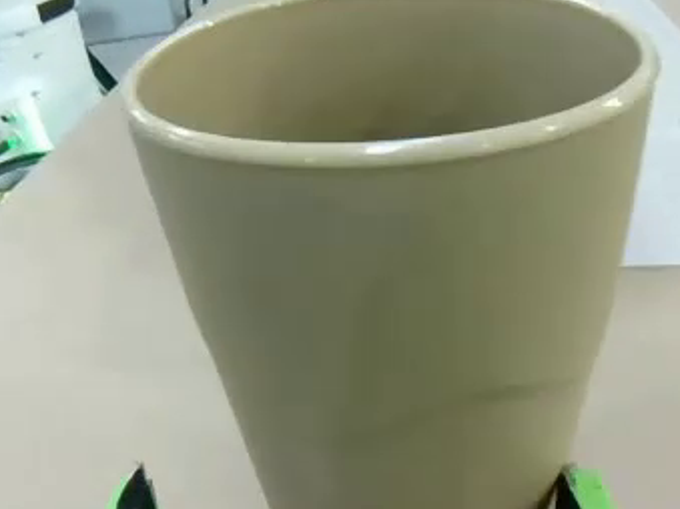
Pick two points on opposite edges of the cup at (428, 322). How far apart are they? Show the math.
Real size ≈ 6.5 cm
Edges: (181, 275), (595, 355)
Apparent size = sqrt((595 - 181)^2 + (355 - 275)^2) = 422 px
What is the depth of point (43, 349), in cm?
31.1
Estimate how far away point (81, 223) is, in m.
0.404
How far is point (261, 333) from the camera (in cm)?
9.7
